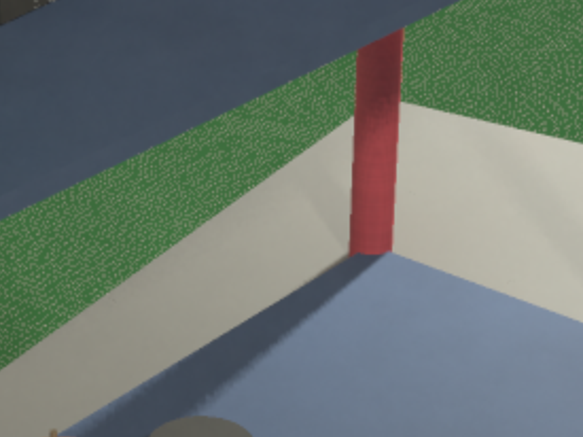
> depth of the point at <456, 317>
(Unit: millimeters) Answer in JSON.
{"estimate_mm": 778}
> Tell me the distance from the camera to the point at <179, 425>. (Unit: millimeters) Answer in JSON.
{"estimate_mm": 669}
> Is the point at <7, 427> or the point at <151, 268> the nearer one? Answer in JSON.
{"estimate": "point at <7, 427>"}
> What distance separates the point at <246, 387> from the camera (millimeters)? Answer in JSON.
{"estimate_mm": 724}
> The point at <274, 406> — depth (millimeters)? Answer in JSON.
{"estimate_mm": 712}
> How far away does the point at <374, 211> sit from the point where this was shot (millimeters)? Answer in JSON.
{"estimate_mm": 817}
